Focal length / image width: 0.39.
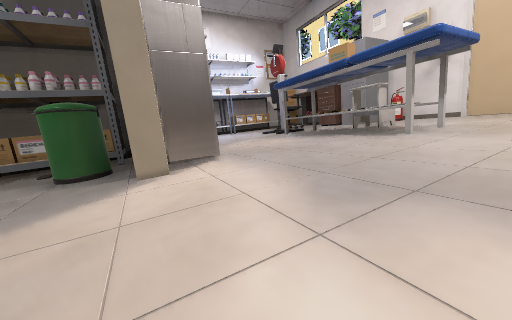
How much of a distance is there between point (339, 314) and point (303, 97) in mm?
5298

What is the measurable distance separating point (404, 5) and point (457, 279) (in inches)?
173.84

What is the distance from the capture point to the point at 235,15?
16.460ft

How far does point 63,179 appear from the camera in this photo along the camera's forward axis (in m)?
1.01

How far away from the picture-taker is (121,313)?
241 millimetres

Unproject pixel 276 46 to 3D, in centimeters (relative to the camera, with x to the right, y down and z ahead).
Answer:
(30.3, -167.5, 311.8)

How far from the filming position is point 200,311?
23.3cm

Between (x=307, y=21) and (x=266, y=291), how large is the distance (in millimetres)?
5909

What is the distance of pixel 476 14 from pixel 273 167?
143.14 inches

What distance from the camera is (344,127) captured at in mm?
3123

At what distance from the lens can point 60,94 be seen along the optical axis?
132.7cm

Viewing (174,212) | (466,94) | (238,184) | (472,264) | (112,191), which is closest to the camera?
(472,264)

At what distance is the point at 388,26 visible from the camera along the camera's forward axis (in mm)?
3483

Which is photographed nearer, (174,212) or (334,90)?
(174,212)

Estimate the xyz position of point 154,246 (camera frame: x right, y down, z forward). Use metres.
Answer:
(-0.181, 0.154, 0.377)

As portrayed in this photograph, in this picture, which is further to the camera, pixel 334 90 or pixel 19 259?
pixel 334 90

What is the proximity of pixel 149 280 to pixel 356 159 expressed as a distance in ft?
2.83

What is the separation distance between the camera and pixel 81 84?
1523 millimetres

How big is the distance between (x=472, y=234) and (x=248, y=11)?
19.088 ft

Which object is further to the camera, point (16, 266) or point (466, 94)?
point (466, 94)

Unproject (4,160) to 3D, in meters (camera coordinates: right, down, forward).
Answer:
(-1.578, 0.003, 1.326)

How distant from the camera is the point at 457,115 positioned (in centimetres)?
292.0

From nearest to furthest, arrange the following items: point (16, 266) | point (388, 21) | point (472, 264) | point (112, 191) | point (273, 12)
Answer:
point (472, 264) < point (16, 266) < point (112, 191) < point (388, 21) < point (273, 12)
